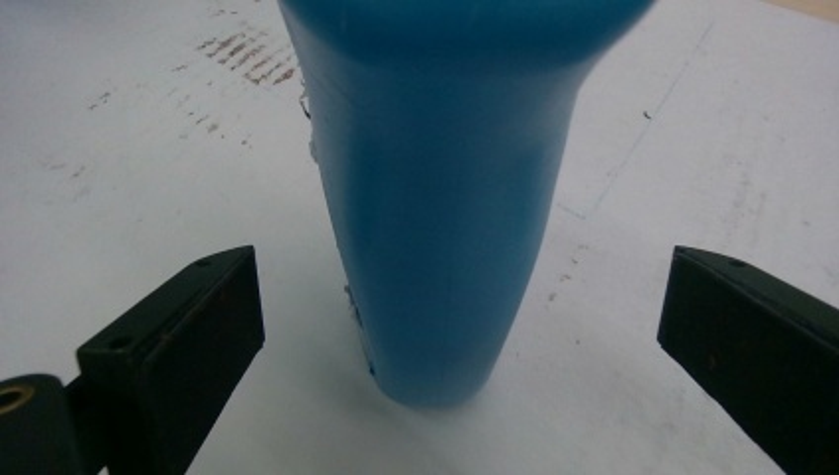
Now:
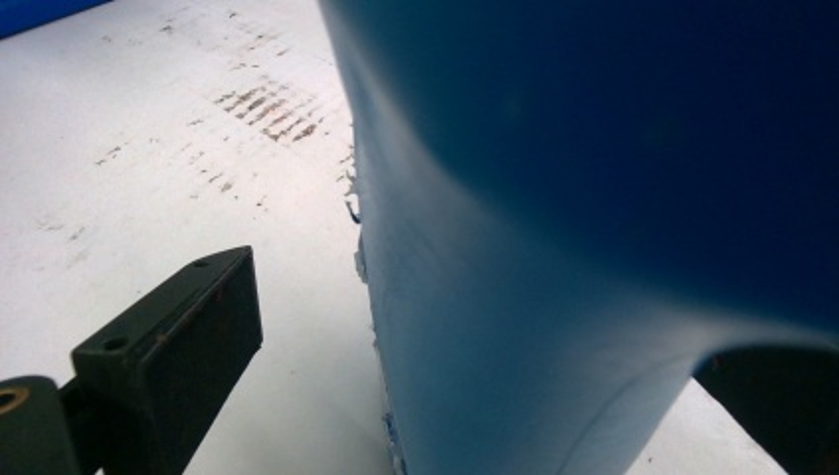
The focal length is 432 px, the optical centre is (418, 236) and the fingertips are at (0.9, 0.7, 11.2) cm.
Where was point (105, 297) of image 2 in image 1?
[111, 226]
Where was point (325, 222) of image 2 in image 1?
[304, 157]
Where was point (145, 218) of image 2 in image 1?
[140, 157]
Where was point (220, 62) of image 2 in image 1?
[199, 9]
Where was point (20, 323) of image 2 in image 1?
[37, 248]
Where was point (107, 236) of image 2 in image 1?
[106, 173]
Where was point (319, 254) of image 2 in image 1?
[300, 184]
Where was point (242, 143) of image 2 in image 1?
[225, 87]
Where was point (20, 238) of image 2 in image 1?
[27, 176]
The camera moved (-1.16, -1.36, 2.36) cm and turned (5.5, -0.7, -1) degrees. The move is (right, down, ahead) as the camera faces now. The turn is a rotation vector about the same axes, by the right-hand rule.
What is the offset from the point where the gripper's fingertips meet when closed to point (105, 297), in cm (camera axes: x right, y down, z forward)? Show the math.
In image 1: (111, 226)
Lens distortion: small
Corrected for the turn = (111, 226) rotated by (-5.5, 0.7, 1) degrees = (118, 262)
Disparity in y = 262 - 297 = -35 px
Pixels from centre = 262 - 236 = 26 px
Depth = (focal length * move down - pixels from centre * move ahead) / disparity = (432 * (-1.36) - 26 * 2.36) / (-35) = (-587.52 - 61.36) / (-35) = -648.88 / (-35) = 18.5 cm
Right of the camera ~ -13.6 cm
Down from the camera ~ 2.6 cm
From the fingertips = (right, down, depth) - fingertips = (-13.6, 2.6, 18.5) - (0.9, 0.7, 11.2) = (-14.5, 1.9, 7.3) cm
Between the fingers? no
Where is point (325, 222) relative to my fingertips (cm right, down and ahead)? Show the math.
In image 1: (304, 157)
Lens distortion: small
Corrected for the turn = (304, 157) rotated by (-5.5, 0.7, 1) degrees = (312, 198)
Disparity in y = 198 - 222 = -24 px
Pixels from centre = 198 - 236 = -38 px
Depth = (focal length * move down - pixels from centre * move ahead) / disparity = (432 * (-1.36) - (-38) * 2.36) / (-24) = (-587.52 - (-89.68)) / (-24) = -497.84 / (-24) = 20.7 cm
Right of the camera = (x - centre x) * depth / focal length = (325 - 418) * 20.7 / 432 = -4.5 cm
Down from the camera = (y - centre y) * depth / focal length = (222 - 236) * 20.7 / 432 = -0.7 cm
From the fingertips = (right, down, depth) - fingertips = (-4.5, -0.7, 20.7) - (0.9, 0.7, 11.2) = (-5.4, -1.4, 9.5) cm
Between the fingers? no
